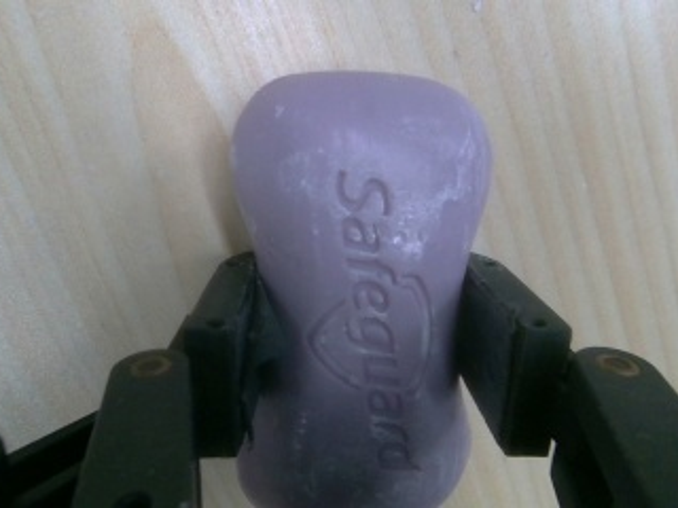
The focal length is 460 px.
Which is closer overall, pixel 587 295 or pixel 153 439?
pixel 153 439

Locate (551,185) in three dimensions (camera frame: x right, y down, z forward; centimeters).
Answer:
(6.1, -2.0, 13.5)

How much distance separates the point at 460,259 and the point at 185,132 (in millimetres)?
67

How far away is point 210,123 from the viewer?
105 mm

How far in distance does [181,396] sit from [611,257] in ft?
0.449

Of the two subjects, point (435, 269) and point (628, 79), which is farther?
point (628, 79)

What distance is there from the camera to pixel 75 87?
0.096 metres

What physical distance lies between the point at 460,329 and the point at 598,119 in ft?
0.295

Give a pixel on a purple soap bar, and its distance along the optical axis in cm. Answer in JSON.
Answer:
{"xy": [359, 263], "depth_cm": 7.5}

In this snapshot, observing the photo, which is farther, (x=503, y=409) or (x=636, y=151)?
(x=636, y=151)

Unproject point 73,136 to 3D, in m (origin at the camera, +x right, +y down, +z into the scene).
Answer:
(-0.058, -0.026, 0.097)

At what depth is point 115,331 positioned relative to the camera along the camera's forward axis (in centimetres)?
10.6

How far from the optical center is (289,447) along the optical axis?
3.19 inches

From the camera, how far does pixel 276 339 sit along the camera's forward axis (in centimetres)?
8.0

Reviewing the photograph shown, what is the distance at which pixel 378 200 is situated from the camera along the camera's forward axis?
0.238 feet

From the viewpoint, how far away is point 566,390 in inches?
2.76

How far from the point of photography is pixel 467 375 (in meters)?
0.086

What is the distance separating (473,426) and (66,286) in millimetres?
111
